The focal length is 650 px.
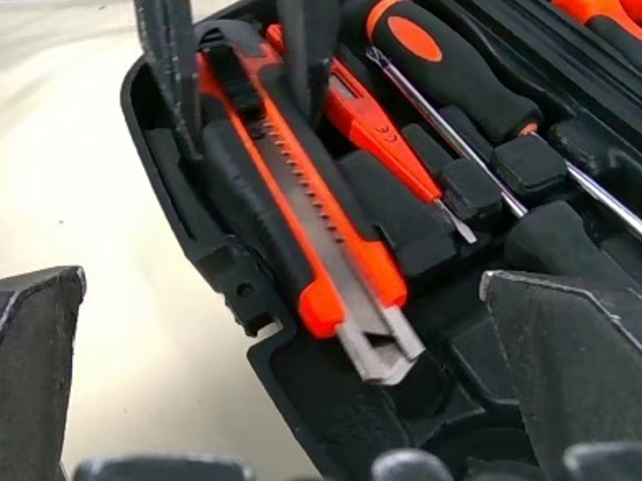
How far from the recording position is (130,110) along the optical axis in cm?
23.8

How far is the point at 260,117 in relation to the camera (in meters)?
0.219

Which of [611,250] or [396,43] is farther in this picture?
[396,43]

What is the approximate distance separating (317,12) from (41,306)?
166mm

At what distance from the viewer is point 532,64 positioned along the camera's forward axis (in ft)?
0.794

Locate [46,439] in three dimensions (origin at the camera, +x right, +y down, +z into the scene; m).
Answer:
(-0.034, 0.024, 0.076)

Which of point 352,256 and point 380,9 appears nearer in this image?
point 352,256

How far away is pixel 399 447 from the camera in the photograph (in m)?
0.173

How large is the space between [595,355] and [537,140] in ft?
0.522

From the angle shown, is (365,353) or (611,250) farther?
(611,250)

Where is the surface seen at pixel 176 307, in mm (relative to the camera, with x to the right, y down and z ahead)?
(-50, 23, 222)

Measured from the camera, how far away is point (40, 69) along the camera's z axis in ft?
0.984

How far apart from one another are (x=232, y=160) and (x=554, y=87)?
11.4 cm

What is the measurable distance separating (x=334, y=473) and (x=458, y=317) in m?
0.061

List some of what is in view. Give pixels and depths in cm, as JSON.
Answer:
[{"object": "screwdriver", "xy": [447, 50], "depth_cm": 24.8}]

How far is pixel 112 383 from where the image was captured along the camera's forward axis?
0.208m

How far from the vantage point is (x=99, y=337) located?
218 millimetres

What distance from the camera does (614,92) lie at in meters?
0.228
